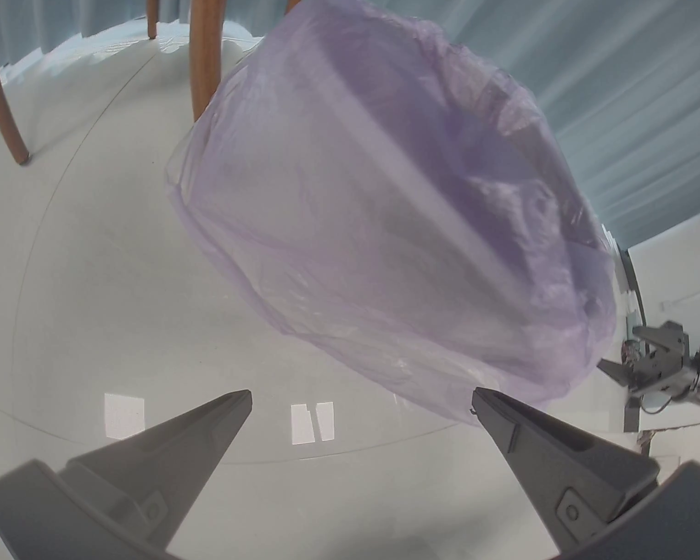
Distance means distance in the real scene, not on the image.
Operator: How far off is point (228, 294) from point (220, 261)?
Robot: about 4.0 centimetres
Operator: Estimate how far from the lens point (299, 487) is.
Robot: about 21.1 centimetres
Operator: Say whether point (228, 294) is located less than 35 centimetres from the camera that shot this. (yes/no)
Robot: yes
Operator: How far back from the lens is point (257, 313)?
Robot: about 25.7 centimetres
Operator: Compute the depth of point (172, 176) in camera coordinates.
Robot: about 25.7 centimetres
